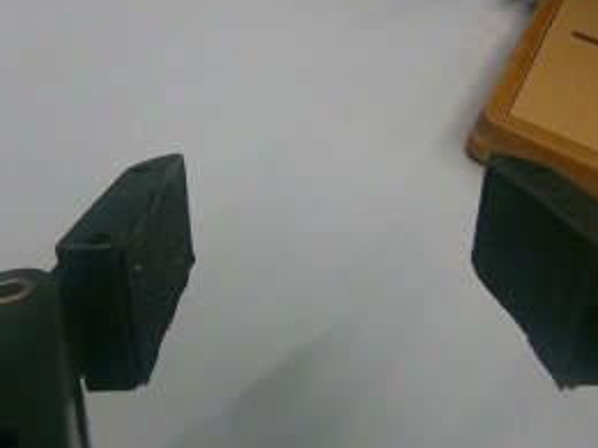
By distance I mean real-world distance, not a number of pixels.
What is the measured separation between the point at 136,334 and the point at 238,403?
60 millimetres

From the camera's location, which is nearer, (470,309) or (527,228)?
(527,228)

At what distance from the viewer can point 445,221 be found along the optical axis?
17.2cm

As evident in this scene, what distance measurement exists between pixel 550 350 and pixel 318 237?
8.6 cm

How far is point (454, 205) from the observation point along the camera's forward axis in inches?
7.01

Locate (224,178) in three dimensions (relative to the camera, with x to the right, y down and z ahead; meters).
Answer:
(-0.026, -0.016, 0.174)

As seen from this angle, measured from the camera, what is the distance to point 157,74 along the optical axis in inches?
8.11

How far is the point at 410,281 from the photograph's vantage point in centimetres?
15.5

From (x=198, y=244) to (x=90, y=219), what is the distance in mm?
78

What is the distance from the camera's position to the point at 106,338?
7.4 cm

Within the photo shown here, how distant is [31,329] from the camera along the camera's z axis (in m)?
0.063

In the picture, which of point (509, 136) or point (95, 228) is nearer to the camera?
point (95, 228)

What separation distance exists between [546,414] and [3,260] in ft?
0.519

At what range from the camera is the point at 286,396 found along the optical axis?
0.425 feet

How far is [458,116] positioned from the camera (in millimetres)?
210

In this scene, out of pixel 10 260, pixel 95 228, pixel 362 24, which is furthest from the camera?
pixel 362 24

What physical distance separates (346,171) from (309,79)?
0.185ft

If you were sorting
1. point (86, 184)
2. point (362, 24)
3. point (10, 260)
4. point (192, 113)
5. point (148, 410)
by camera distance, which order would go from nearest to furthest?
1. point (148, 410)
2. point (10, 260)
3. point (86, 184)
4. point (192, 113)
5. point (362, 24)

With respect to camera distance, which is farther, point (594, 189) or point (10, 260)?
point (594, 189)

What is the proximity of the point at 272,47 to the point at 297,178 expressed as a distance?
0.272ft

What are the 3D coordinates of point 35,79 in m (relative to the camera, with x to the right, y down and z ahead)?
(-0.105, -0.058, 0.196)

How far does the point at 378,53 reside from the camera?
0.765 feet

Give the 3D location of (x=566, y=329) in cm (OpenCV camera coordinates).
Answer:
(4.5, 1.8, 8.2)
